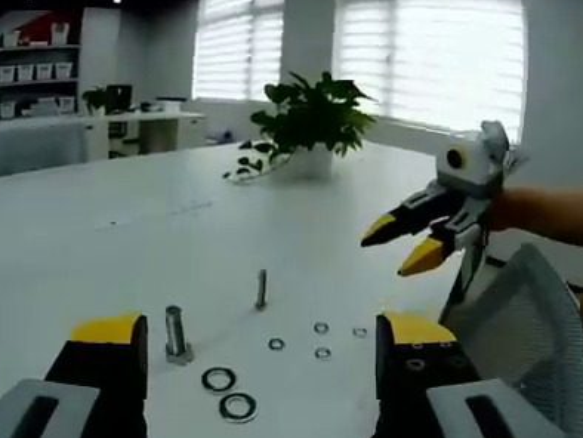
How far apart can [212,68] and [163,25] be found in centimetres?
174.7

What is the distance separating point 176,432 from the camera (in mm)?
231

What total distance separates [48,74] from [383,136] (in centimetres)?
484.0

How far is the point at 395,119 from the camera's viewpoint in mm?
2510

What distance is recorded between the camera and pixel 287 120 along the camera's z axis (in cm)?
100.8

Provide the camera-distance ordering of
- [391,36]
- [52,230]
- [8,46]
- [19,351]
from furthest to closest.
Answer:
[8,46], [391,36], [52,230], [19,351]

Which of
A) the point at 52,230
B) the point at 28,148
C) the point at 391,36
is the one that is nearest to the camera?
the point at 52,230

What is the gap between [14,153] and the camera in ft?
2.571

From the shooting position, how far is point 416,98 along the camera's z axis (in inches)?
92.54

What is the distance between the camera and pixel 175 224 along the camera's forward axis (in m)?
0.697

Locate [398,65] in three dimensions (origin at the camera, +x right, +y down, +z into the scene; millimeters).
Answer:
(960, -1275, 2352)

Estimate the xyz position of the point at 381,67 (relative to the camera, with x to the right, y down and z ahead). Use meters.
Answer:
(0.827, -1.305, 2.458)

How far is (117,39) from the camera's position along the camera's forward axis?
4.210 metres

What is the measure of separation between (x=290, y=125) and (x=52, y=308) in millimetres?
877

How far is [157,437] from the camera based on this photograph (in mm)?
221

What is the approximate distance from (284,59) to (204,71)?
63.54 inches

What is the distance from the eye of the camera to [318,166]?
1.195 meters

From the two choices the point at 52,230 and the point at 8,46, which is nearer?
the point at 52,230

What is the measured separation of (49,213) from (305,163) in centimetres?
91.1

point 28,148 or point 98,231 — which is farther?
point 28,148

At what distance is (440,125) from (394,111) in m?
0.430

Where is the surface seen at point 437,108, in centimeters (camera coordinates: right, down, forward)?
(122.3, -86.0, 226.5)

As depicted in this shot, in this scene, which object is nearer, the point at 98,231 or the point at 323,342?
the point at 323,342
